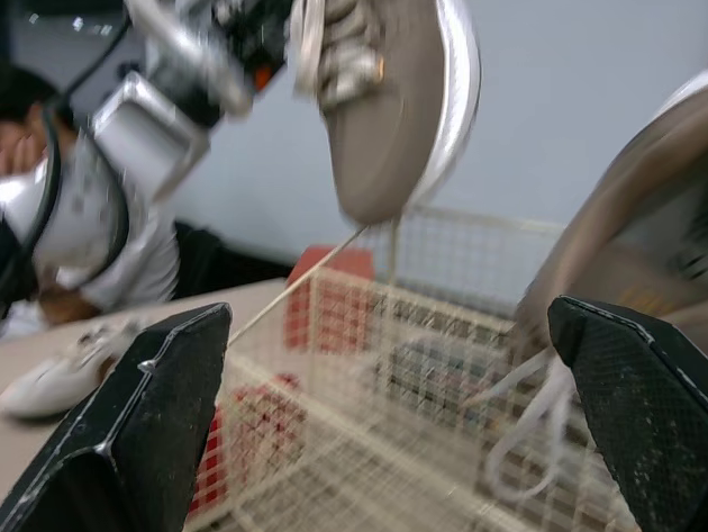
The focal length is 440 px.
Estimate the camera's range to the spot at (x=17, y=135). (Unit: cm)
Answer: 84.0 cm.
Estimate the camera's range to the spot at (x=163, y=366). (Unit: cm)
Answer: 6.8 cm.
Estimate the camera's range to the spot at (x=51, y=178). (Unit: cm)
Answer: 20.7 cm.
Estimate the camera's range to the spot at (x=67, y=375). (Unit: cm)
Answer: 41.2 cm.
Estimate the camera's range to the spot at (x=684, y=223). (Unit: cm)
Answer: 17.1 cm.
